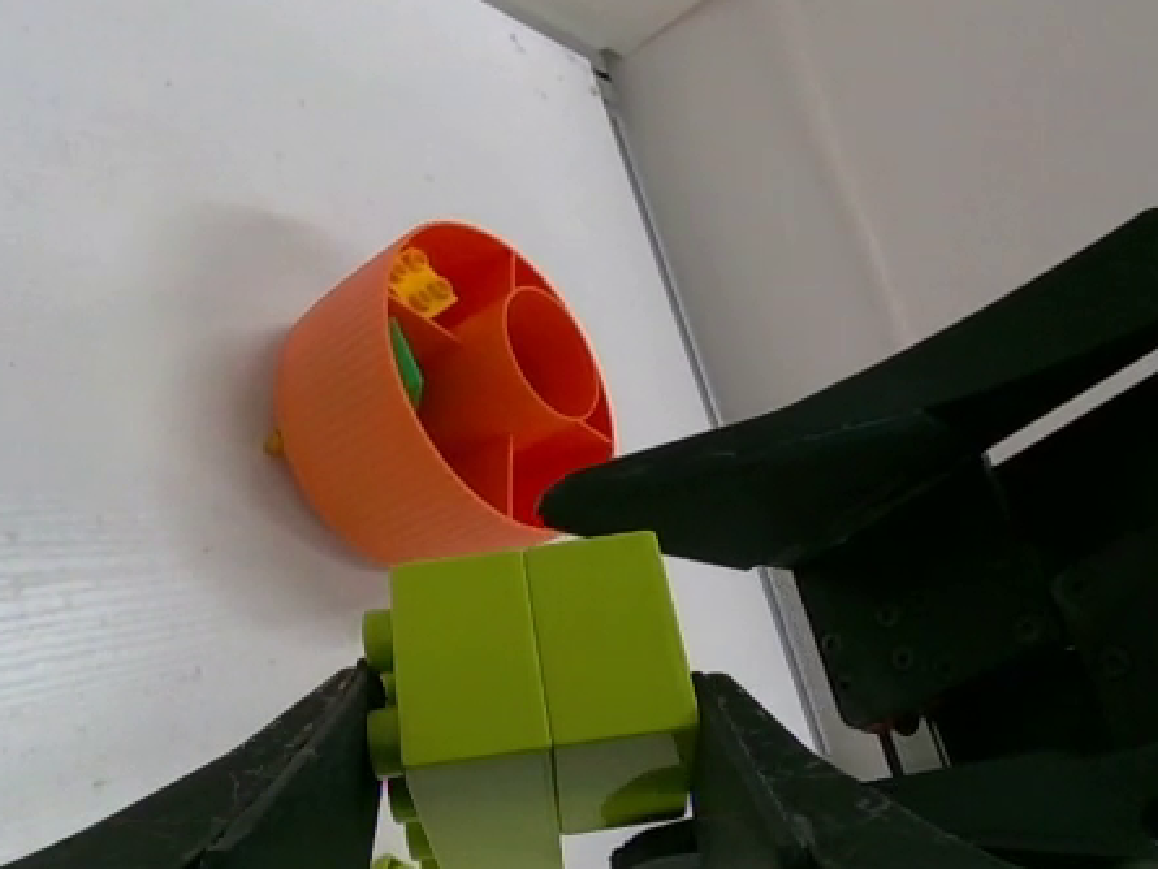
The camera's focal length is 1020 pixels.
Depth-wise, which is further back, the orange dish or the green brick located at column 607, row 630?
The orange dish.
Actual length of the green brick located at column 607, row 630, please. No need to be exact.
4 centimetres.
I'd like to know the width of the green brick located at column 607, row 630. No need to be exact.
2 centimetres.
